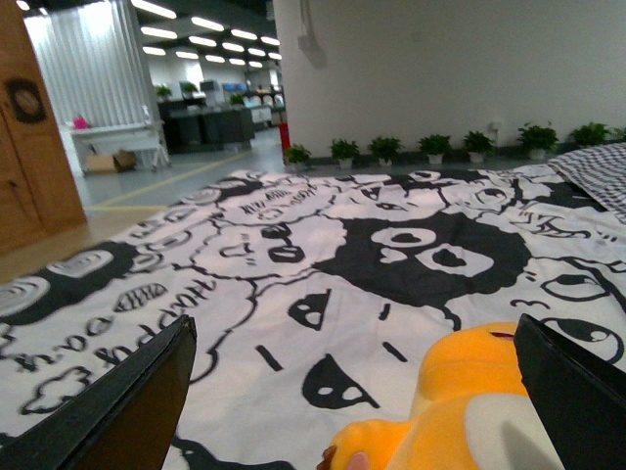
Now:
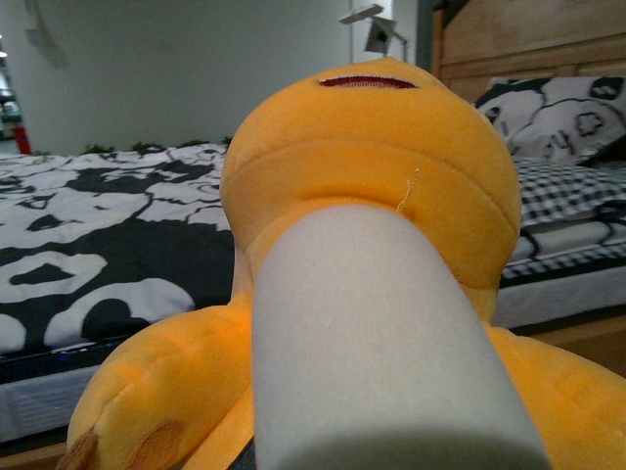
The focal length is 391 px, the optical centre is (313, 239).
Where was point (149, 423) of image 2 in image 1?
moved
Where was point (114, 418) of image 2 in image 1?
moved
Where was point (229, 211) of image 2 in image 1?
moved
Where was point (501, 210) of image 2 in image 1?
moved
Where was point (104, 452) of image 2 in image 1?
on the gripper
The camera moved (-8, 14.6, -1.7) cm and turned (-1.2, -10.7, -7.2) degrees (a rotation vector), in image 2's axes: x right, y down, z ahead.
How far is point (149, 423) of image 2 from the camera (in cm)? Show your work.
Match in image 1: it moved, so can't triangulate
Depth by eye ≈ 7.9 cm
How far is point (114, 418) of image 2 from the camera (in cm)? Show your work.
Match in image 1: it moved, so can't triangulate
Depth by eye ≈ 7.5 cm
